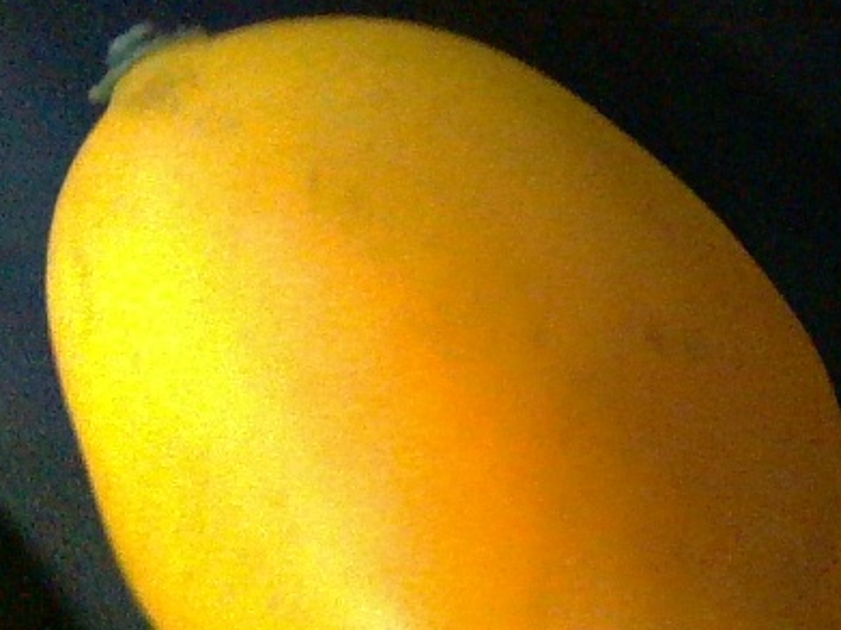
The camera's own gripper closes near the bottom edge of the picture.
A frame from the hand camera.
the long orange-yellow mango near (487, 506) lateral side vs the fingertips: Left.
